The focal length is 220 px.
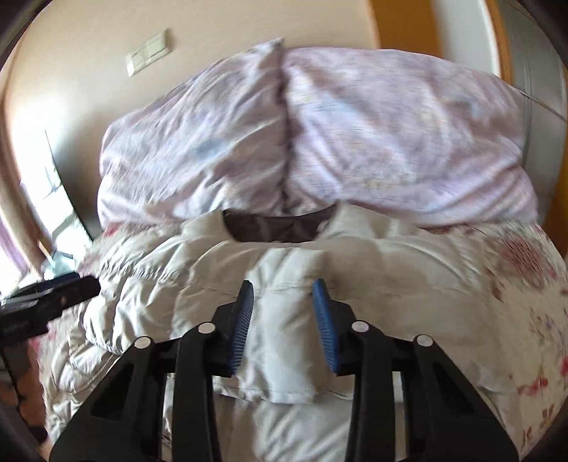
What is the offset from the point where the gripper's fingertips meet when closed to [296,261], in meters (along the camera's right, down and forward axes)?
(0.011, -0.010, 0.067)

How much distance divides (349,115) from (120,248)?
1.421 ft

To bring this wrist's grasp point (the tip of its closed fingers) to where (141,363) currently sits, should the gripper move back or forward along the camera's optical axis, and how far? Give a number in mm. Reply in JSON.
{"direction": "back", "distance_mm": 78}

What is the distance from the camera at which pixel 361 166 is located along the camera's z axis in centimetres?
33.1

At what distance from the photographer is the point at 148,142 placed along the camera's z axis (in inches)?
16.83

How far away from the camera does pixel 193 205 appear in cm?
42.2

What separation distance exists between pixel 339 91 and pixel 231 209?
0.918ft

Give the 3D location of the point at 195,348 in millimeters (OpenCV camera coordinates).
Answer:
(-29, 39, 60)

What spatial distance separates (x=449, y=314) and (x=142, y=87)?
0.838m

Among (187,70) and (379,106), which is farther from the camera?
(187,70)

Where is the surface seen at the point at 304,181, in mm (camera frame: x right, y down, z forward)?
(37, -87, 375)

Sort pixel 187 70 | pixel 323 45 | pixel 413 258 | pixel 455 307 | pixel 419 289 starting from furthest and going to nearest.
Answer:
pixel 187 70 > pixel 323 45 > pixel 413 258 > pixel 419 289 > pixel 455 307

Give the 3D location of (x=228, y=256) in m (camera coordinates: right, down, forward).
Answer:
(-0.057, 0.026, 0.224)

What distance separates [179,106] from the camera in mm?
380

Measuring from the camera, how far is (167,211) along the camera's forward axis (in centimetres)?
44.9

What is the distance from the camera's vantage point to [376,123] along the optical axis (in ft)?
0.957

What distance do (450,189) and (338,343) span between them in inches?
14.01

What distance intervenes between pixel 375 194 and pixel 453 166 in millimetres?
154

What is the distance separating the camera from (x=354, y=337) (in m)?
0.069

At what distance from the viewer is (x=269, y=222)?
1.152 feet

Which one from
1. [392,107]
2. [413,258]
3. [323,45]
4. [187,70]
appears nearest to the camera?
[413,258]

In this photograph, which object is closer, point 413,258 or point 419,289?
point 419,289

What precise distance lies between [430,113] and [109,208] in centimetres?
79.9

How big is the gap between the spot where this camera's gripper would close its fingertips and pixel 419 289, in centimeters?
13.2

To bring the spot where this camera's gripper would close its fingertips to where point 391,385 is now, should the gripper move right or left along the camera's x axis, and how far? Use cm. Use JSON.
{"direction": "right", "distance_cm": 2.9}

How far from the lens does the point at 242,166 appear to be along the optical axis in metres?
0.374
